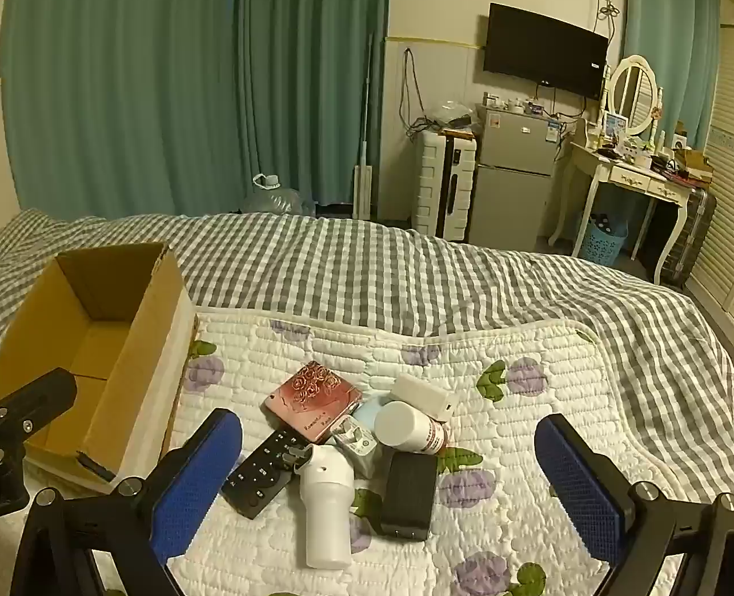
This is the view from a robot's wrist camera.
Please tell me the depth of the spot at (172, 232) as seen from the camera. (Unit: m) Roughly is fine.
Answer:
0.52 metres.
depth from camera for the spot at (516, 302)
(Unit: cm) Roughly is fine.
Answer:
43 centimetres.
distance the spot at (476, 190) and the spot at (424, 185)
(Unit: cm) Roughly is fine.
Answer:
27 centimetres.
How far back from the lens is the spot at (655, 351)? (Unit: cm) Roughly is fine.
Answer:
29 centimetres.
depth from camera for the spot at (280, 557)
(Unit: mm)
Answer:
205 millimetres.
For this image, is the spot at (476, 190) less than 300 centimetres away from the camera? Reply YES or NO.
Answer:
YES.
